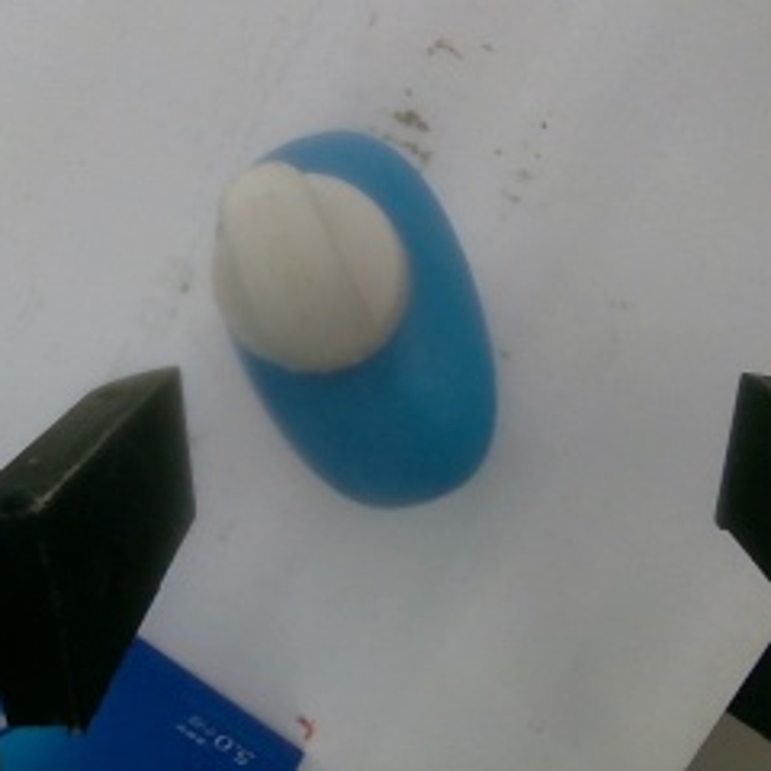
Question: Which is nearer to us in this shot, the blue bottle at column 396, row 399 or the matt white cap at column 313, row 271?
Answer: matt white cap

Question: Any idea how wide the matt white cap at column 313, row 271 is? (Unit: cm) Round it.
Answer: 3

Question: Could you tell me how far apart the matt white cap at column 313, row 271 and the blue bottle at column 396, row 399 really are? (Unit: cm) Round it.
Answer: 4

